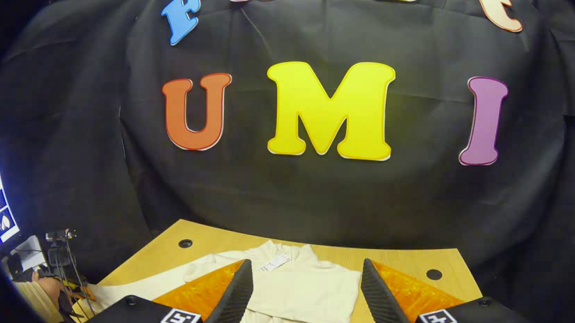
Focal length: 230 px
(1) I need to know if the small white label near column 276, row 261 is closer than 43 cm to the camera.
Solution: No.
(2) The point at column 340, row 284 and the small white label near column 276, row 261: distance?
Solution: 21.8 cm.
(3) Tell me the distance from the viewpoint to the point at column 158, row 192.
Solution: 90.4 cm.
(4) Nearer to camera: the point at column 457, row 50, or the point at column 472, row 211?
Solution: The point at column 457, row 50.
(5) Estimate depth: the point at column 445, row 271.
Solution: 52.4 cm.
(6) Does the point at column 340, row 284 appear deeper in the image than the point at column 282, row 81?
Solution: No.
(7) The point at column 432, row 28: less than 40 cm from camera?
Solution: No.
